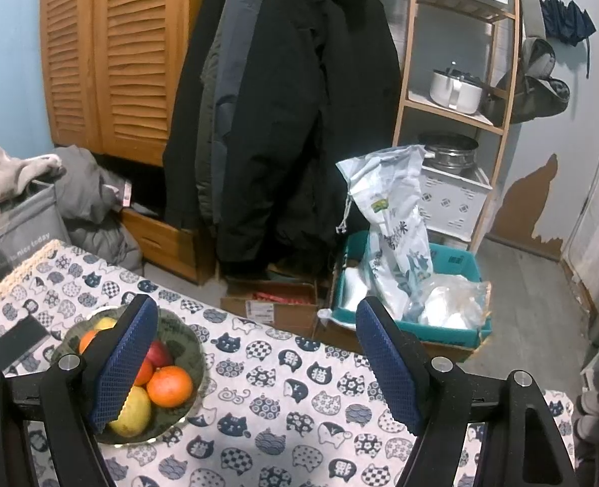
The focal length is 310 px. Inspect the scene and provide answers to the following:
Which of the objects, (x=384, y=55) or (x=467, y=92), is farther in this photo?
(x=384, y=55)

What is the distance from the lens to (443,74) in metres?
0.665

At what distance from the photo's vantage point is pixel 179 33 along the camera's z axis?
1.899ft

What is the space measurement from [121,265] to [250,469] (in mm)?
883

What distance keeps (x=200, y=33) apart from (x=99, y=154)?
2.174 feet

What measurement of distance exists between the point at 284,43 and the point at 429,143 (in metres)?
0.527

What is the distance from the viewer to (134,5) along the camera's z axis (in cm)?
55.7

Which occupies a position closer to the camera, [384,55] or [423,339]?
[423,339]

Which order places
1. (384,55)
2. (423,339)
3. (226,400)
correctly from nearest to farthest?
(226,400) < (423,339) < (384,55)

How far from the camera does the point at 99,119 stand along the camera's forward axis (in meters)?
0.800

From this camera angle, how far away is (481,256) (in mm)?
1442

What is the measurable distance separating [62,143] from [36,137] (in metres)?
0.138

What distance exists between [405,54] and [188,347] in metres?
0.790

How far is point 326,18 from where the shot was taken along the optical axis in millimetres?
512

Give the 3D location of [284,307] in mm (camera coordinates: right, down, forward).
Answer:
(-40, 176, 838)

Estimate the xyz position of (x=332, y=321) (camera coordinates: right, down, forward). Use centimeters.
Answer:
(6.9, 15.8, 61.6)

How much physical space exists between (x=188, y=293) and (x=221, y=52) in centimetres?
79.1

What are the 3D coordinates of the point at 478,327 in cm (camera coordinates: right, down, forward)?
(37.7, 17.8, 55.2)

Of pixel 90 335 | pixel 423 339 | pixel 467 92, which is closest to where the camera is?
pixel 90 335

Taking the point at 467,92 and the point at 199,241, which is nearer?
the point at 467,92

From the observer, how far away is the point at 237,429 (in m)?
0.343

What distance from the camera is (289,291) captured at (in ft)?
3.092

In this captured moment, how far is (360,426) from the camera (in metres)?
0.386
